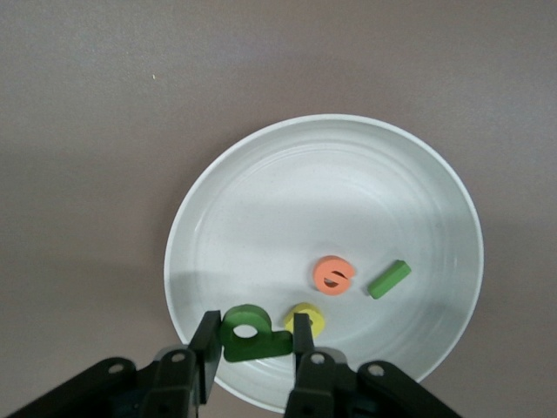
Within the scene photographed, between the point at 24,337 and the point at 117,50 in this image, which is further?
the point at 24,337

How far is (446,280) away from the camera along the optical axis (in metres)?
0.222

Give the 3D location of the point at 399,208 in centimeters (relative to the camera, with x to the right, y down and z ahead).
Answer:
(7.8, -0.1, 21.9)

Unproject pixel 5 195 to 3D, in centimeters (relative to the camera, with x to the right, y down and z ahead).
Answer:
(-17.6, -1.0, 21.3)

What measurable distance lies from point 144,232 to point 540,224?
271 mm

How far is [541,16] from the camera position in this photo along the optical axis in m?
0.205

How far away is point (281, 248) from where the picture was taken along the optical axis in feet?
0.729

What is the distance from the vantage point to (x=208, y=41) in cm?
19.9

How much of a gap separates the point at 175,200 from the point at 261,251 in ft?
0.213

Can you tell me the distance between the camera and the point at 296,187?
8.42 inches

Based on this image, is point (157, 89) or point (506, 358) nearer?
point (157, 89)

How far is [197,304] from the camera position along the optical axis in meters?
0.220

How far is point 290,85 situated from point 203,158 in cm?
7.1

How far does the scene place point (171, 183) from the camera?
21.6 centimetres

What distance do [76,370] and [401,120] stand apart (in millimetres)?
285

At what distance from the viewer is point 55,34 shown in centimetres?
19.5

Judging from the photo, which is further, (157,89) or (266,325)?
(157,89)

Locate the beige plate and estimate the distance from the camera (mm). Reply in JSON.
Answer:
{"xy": [261, 183], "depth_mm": 211}
